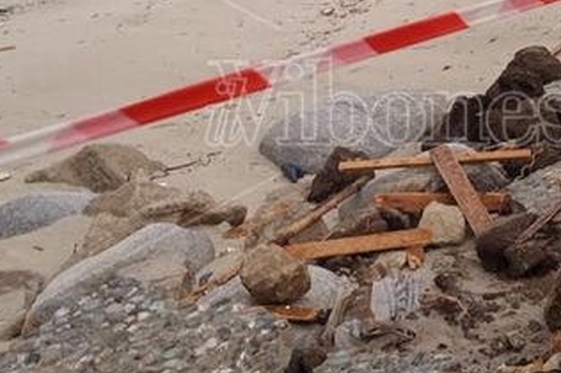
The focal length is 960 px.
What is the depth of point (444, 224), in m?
4.203
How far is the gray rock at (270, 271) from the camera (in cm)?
370.7
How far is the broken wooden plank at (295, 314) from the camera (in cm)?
367.2
